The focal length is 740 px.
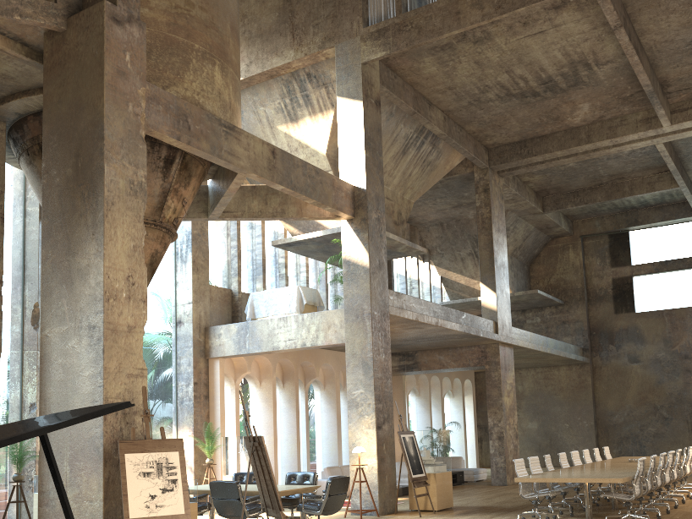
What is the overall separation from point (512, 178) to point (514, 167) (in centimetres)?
178

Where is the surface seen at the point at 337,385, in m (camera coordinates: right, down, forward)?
(-0.25, 3.51, 20.56)

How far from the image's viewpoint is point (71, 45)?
8.93 metres

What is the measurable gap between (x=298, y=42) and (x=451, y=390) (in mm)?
15950

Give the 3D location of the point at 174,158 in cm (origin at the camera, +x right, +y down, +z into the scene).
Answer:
(-264, -154, 1167)

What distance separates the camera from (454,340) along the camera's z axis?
19.3 m

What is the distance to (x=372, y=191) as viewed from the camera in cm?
1485

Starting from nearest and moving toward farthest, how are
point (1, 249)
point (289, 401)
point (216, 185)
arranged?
1. point (1, 249)
2. point (216, 185)
3. point (289, 401)

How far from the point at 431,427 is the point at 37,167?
57.0 feet

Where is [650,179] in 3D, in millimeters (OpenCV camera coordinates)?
(9676, -2491, 24308)

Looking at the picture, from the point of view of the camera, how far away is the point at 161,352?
5923 centimetres

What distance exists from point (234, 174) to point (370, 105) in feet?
13.7

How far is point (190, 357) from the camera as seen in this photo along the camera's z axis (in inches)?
643

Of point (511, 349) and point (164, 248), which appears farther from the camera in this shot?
point (511, 349)

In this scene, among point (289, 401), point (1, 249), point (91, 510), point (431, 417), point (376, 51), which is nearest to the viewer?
point (91, 510)

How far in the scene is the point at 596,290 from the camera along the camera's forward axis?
28.5 metres

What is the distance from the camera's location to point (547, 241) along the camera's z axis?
2940 cm

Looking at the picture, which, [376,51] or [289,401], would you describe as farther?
[289,401]

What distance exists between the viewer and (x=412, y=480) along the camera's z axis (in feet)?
43.0

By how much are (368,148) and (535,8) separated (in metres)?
4.01

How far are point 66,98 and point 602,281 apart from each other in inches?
933

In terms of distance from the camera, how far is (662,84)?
1804 centimetres
